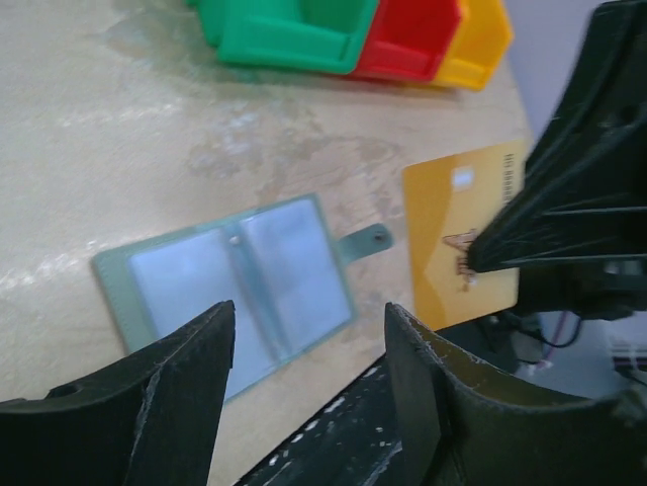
Operator: Let me know the depth of the surface at (62, 299). (Unit: cm) A rough figure will do. Leave out the unit.
Robot: 19
Operator: which one is more distant the surface at (164, 392) or the surface at (295, 223)
Robot: surface at (295, 223)
Operator: Can you tell me which is farther away, the surface at (574, 55) or the surface at (626, 238)?
Robot: surface at (574, 55)
Operator: The surface at (224, 105): less than 62 cm from camera?
Robot: Yes.
Operator: Any idea how far the surface at (505, 177) is from the surface at (626, 238)? (Unit: cm) A rough figure will do. Leave out the unit.
Robot: 6
Operator: Estimate the true distance between the surface at (574, 55) and the surface at (224, 105). (Unit: cm) A rough figure will do. Leave out the unit.
Robot: 58
